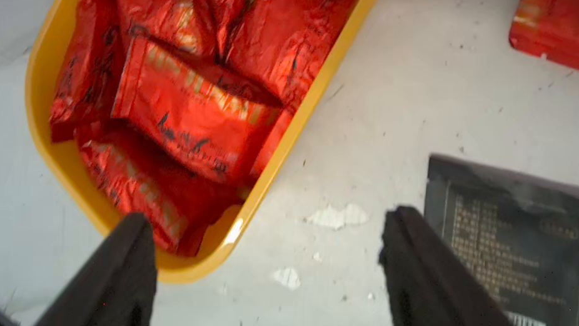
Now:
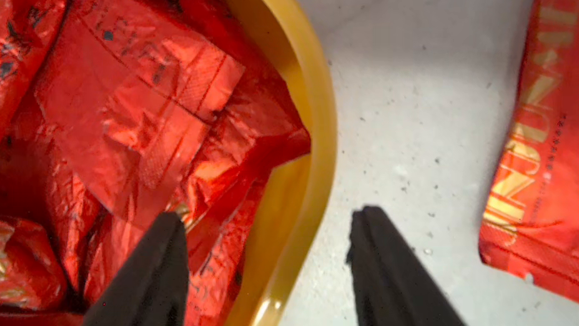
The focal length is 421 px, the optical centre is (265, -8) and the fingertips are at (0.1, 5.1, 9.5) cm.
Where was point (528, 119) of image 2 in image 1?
out of view
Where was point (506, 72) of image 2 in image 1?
out of view
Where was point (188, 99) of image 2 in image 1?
out of view
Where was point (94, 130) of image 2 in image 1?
out of view
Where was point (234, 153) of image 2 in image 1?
out of view
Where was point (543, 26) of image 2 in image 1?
out of view
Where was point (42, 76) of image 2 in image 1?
out of view
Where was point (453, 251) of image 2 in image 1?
[491, 47]
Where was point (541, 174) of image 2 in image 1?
out of view
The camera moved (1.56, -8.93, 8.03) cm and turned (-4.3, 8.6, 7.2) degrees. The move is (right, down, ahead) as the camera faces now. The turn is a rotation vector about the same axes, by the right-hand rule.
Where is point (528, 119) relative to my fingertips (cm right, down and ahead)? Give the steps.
Match in image 1: out of view, so can't triangulate
Depth ≈ 13.4 cm
Right of the camera ≈ 8.4 cm
Down from the camera ≈ 3.8 cm
From the fingertips = (right, down, depth) - fingertips = (8.4, 3.8, 13.4) - (0.1, 5.1, 9.5) = (8.3, -1.3, 3.9) cm
Is that point where the fingertips would close? no
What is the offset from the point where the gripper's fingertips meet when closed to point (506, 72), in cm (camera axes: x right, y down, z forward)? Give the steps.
Match in image 1: out of view, so can't triangulate
Depth ≈ 14.6 cm
Right of the camera ≈ 8.4 cm
Down from the camera ≈ 2.6 cm
From the fingertips = (right, down, depth) - fingertips = (8.4, 2.6, 14.6) - (0.1, 5.1, 9.5) = (8.3, -2.5, 5.1) cm
Is that point where the fingertips would close? no
